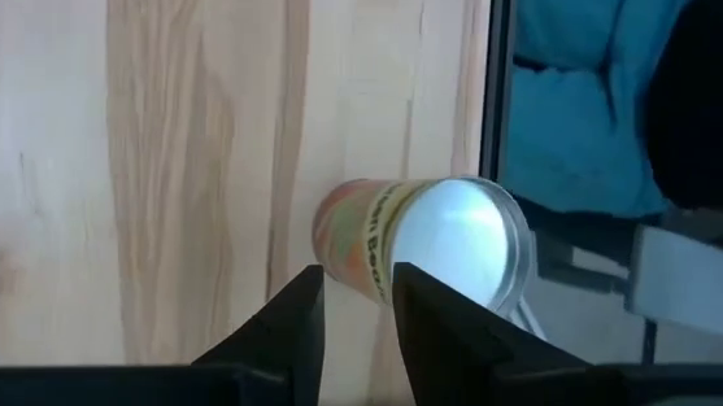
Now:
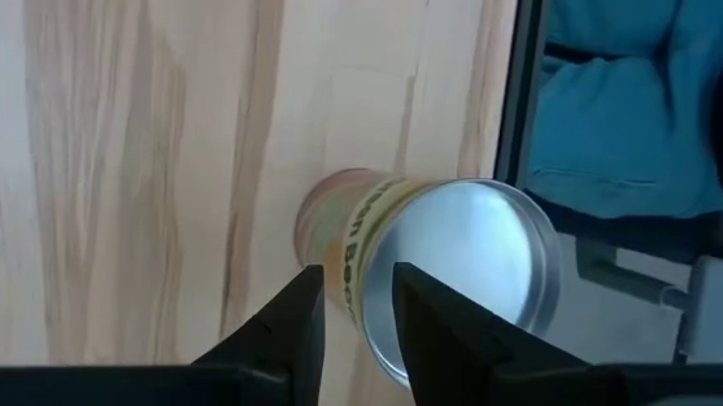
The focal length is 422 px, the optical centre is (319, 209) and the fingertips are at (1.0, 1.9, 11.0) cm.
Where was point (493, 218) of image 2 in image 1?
[477, 213]
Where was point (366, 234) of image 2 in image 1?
[383, 229]
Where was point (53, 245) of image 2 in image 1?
[128, 251]
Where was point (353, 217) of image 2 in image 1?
[369, 216]
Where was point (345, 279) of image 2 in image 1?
[371, 264]
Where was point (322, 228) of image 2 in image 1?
[340, 233]
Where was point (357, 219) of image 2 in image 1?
[373, 218]
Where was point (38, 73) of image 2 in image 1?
[116, 106]
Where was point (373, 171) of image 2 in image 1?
[376, 181]
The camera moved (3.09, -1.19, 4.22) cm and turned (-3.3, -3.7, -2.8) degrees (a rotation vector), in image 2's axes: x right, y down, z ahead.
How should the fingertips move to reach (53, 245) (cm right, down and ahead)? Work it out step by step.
In image 1: (128, 251)
Lens distortion: small
With the camera's turn undone = (128, 251) rotated by (3.3, 3.7, 2.8) degrees = (159, 217)
Parallax in x = 159 − 53 = 106 px
Pixels from centre = 159 − 319 = -160 px
Depth = (focal length × move right − pixels from centre × move ahead) ÷ parallax = (422 × 3.09 − (-160) × 4.22) ÷ 106 = (1303.98 − (-675.2)) ÷ 106 = 1979.18 ÷ 106 = 18.7 cm
Right of the camera = (x − centre x) × depth ÷ focal length = (53 − 319) × 18.7 ÷ 422 = -11.8 cm
Down from the camera = (y − centre y) × depth ÷ focal length = (245 − 209) × 18.7 ÷ 422 = 1.6 cm
Offset = (right, down, depth) − fingertips = (-11.8, 1.6, 18.7) − (1.0, 1.9, 11.0) = (-12.8, -0.3, 7.7) cm
Would the fingertips close on that exact spot? no
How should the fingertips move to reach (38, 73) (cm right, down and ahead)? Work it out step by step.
In image 1: (116, 106)
Lens distortion: small
With the camera's turn undone = (116, 106) rotated by (3.3, 3.7, 2.8) degrees = (151, 74)
Parallax in x = 151 − 38 = 113 px
Pixels from centre = 151 − 319 = -168 px
Depth = (focal length × move right − pixels from centre × move ahead) ÷ parallax = (422 × 3.09 − (-168) × 4.22) ÷ 113 = (1303.98 − (-708.96)) ÷ 113 = 2012.94 ÷ 113 = 17.8 cm
Right of the camera ≈ -12.0 cm
Down from the camera ≈ -5.8 cm
Offset = (right, down, depth) − fingertips = (-12.0, -5.8, 17.8) − (1.0, 1.9, 11.0) = (-13.0, -7.7, 6.8) cm
Would the fingertips close on that exact spot? no
